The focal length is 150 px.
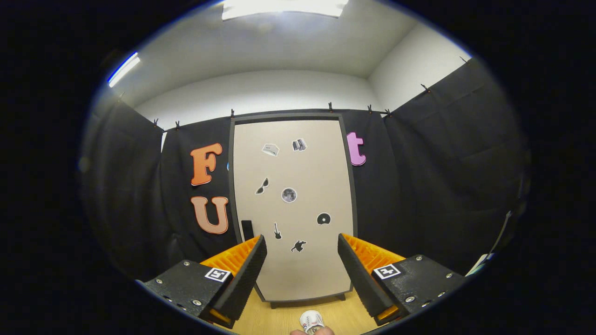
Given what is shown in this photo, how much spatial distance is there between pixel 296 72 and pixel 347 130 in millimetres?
1018

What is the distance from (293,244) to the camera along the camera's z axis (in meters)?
0.391

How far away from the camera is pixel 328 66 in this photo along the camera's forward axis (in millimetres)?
1332

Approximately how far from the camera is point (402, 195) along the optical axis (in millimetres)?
988

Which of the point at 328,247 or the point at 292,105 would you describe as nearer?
the point at 328,247

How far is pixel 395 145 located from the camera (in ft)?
3.492

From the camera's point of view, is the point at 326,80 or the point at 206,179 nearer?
the point at 206,179

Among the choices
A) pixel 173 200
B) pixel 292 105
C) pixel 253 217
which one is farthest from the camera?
pixel 292 105

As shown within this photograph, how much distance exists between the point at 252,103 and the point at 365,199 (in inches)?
51.38

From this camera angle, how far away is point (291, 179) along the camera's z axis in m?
0.421

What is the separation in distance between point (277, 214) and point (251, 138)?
26.4cm

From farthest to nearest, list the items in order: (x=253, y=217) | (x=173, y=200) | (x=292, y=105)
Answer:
(x=292, y=105), (x=173, y=200), (x=253, y=217)

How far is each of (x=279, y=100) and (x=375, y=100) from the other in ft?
3.450

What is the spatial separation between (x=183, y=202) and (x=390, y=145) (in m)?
1.650

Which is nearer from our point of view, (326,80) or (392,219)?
(392,219)

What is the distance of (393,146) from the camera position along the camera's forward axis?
3.565ft

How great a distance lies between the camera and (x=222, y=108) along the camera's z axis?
111.4cm

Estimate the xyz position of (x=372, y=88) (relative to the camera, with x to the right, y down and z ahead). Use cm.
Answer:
(84.5, -118.7, 142.4)

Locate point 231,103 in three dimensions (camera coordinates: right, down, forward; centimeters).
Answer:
(-64.7, -73.5, 113.6)

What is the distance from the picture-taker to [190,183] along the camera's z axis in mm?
847

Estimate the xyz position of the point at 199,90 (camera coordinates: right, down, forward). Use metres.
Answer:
(-1.121, -1.041, 1.112)

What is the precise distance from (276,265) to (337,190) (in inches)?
12.61

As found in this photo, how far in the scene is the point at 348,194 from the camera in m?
0.432
